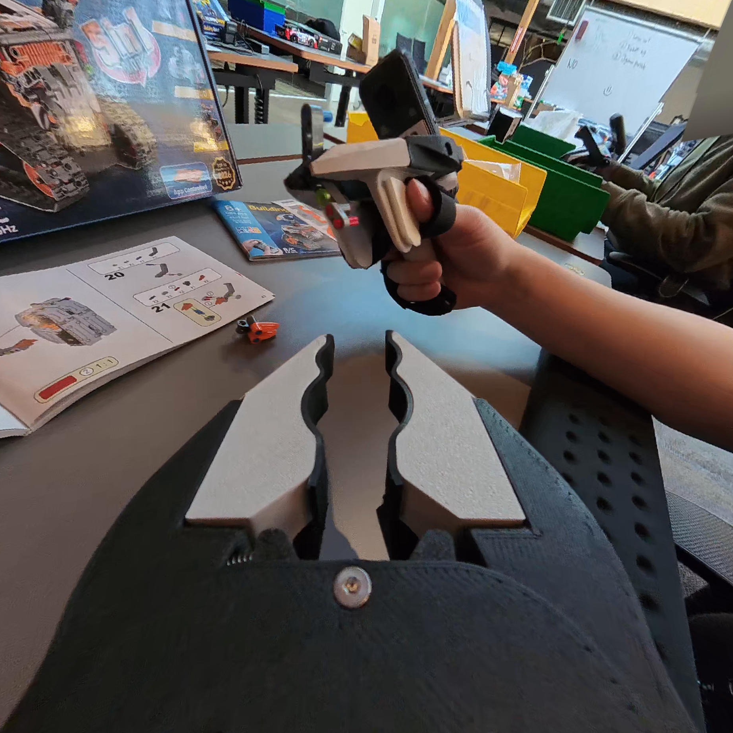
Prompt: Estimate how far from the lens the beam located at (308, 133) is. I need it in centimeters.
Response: 15.2 centimeters or so.

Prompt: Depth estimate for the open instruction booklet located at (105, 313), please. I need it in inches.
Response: Depth: 8.5 inches.

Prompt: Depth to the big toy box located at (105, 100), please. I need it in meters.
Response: That's 0.246 meters.

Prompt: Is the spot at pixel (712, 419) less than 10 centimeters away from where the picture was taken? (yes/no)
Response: No

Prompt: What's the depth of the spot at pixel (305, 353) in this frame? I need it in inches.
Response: Roughly 4.6 inches.

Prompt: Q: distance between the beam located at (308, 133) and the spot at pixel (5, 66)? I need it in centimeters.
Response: Best guess: 22.4 centimeters.

